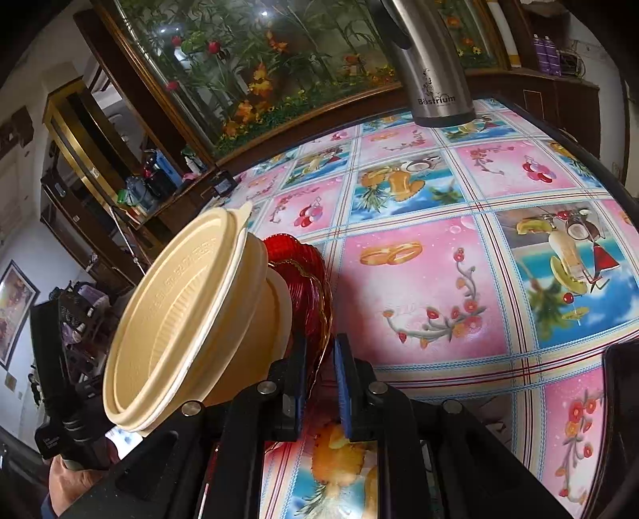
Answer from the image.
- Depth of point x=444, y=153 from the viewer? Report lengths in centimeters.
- 26.6 centimeters
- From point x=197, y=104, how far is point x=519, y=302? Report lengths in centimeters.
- 170.7 centimeters
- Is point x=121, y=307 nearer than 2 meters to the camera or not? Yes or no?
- No
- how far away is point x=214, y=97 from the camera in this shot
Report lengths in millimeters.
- 1078 millimeters
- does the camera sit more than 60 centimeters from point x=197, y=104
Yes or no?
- Yes
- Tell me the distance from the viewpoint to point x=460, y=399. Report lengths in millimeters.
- 107 millimeters
